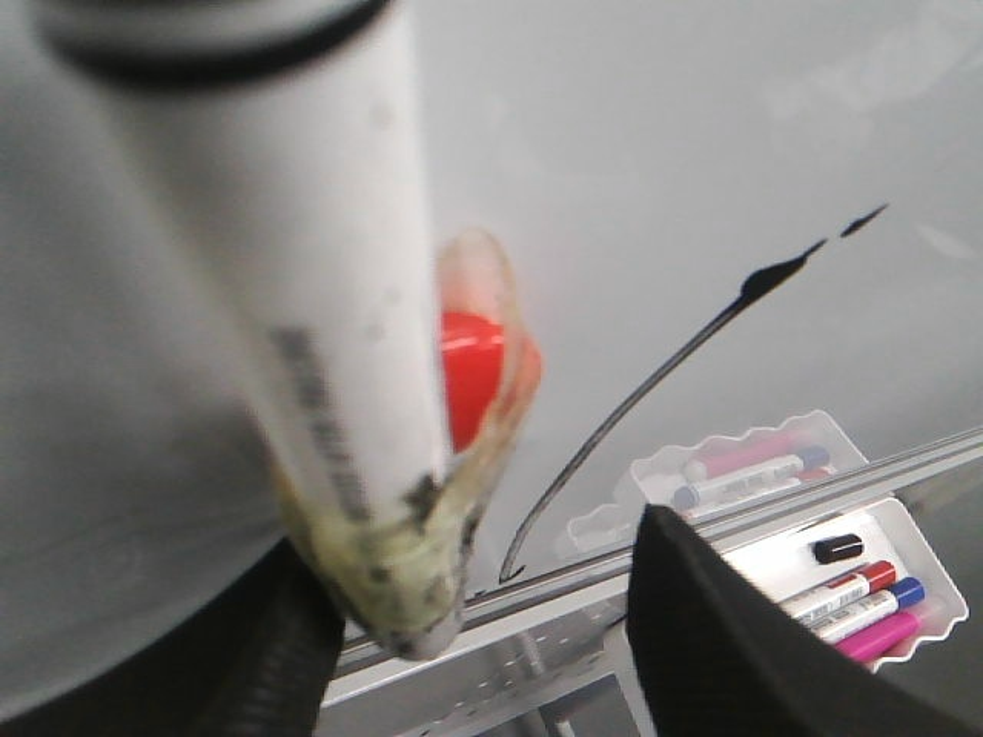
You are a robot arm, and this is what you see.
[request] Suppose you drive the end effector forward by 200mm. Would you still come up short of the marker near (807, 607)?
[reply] Yep.
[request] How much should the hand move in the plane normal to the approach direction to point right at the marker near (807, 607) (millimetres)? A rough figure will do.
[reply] right: 196, down: 245
